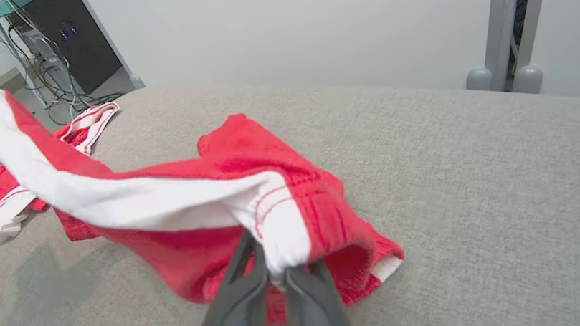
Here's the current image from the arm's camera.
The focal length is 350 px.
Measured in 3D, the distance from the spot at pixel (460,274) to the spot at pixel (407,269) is 3.1 centimeters.
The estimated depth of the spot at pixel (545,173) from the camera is 27.2 centimeters.
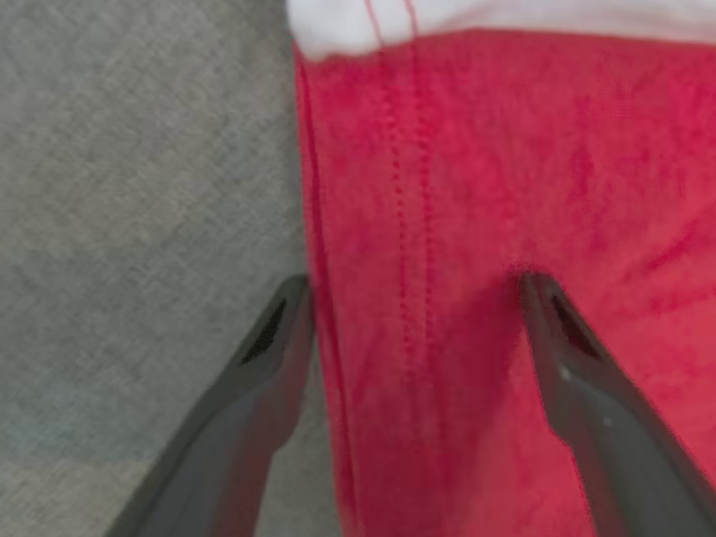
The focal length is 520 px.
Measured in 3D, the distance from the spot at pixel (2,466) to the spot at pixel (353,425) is 8.3 centimeters.
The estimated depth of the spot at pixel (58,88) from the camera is 10.6 centimeters.
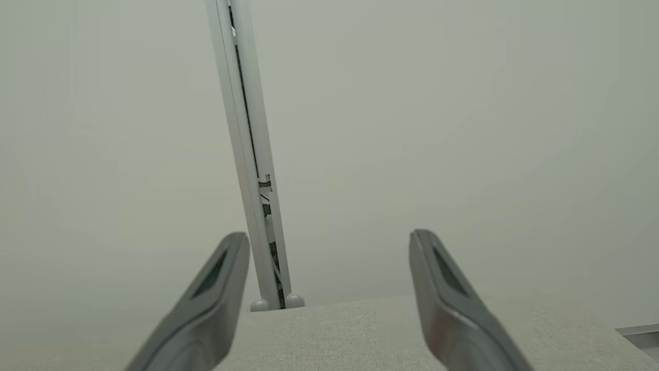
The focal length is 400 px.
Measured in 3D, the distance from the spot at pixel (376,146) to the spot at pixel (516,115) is 26.2 centimeters.
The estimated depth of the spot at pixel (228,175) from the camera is 74.9 centimeters.
